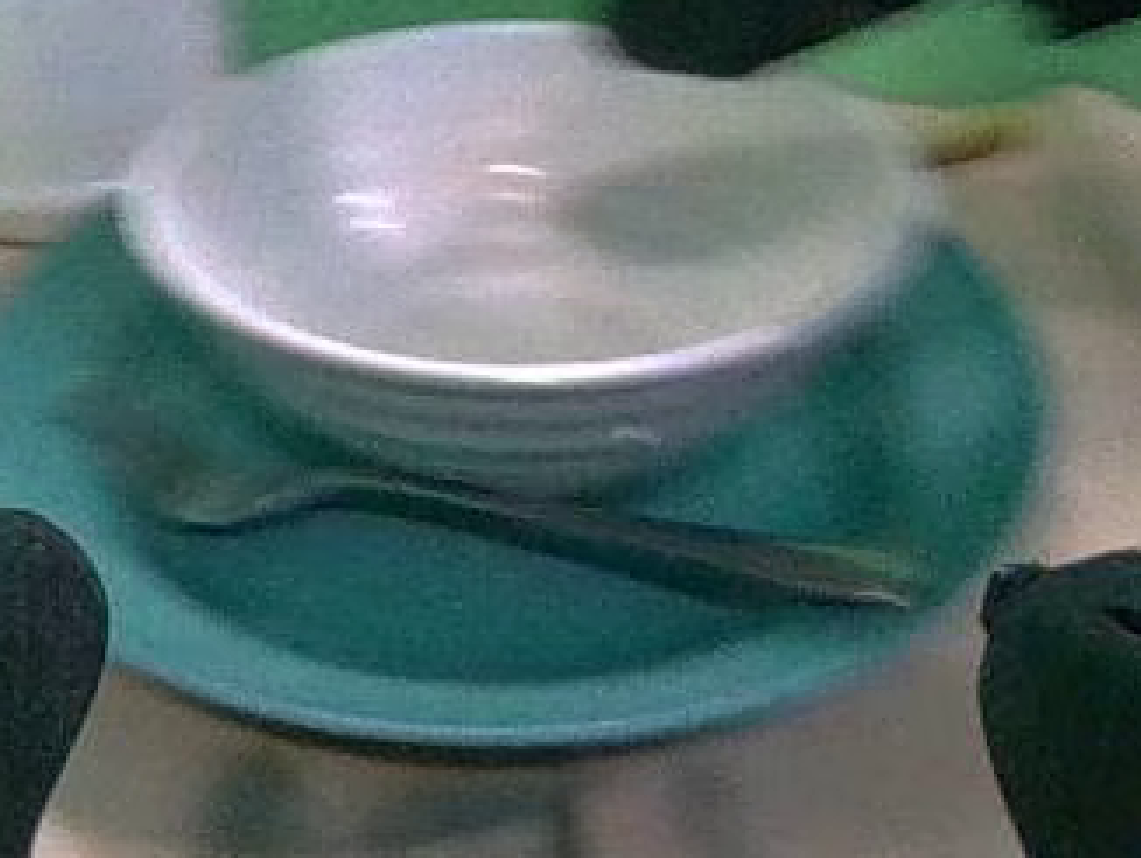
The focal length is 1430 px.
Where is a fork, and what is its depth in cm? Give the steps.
Pixel: (183, 481)
Edges: (96, 449), (857, 605)
Apparent size = √((857 - 96)² + (605 - 449)²) = 777 px
Physical size ≈ 15.7 cm
Depth = focal length × physical size / apparent size = 1430 × 15.7 / 777 = 28.9 cm
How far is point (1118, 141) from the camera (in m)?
0.455
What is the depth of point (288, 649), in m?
0.260
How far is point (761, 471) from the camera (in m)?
0.299
